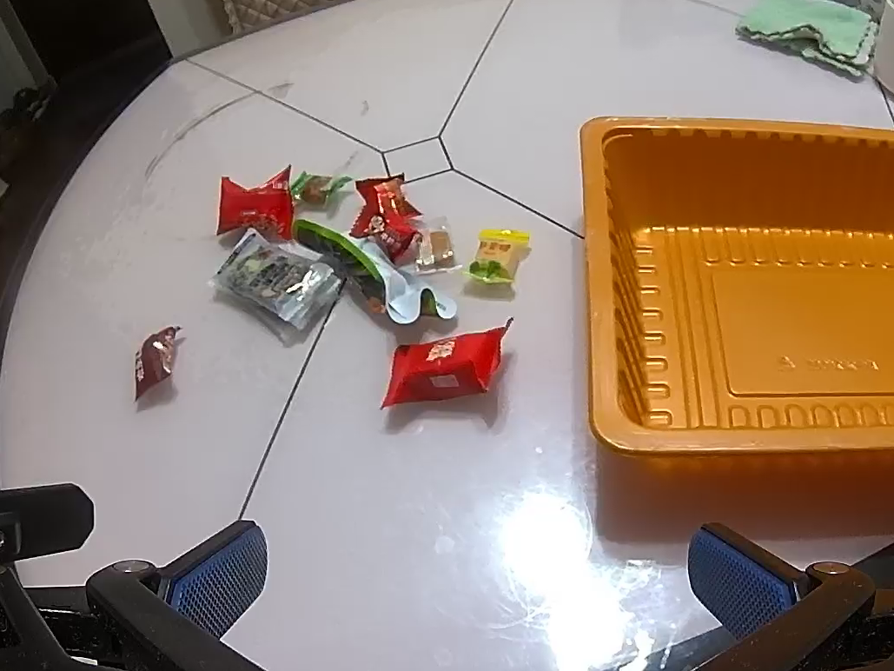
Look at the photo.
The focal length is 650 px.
Input: If this photo were printed on thin paper and viewed through the back against a light, would the yellow candy seen at (497, 262) appear to the right or left of the grey pouch?
[A] right
[B] left
Output: [B] left
Input: With x counting up from the image's left edge, would assigning the red packet seen at (447, 367)'s x to the grey pouch by mistake give an x that is too large or too small?
[A] too small
[B] too large
Output: [B] too large
